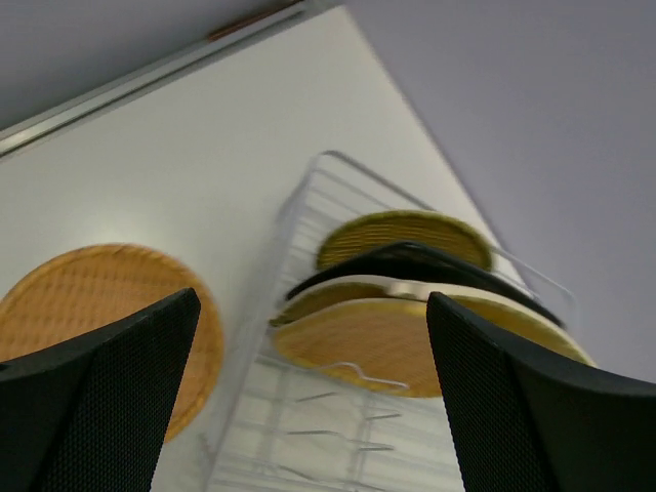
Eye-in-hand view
Would the gripper be moving toward the round orange woven plate near (x=87, y=287) if it shifted to the right? Write 1 for yes and 0 for no.

0

So if the yellow bamboo plate near (x=445, y=233) were to go to where the round orange woven plate near (x=87, y=287) is, what's that move in the camera's left/right, up/down and forward/back? Measure in mm.

307 millimetres left / 46 millimetres down / 20 millimetres back

